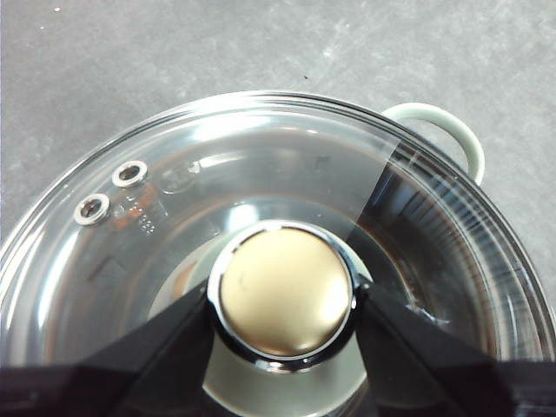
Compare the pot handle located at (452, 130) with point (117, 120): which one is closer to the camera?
pot handle located at (452, 130)
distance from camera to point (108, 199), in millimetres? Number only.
183
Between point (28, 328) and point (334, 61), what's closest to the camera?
point (28, 328)
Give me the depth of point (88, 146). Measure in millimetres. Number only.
355
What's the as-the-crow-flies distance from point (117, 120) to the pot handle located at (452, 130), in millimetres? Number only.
287
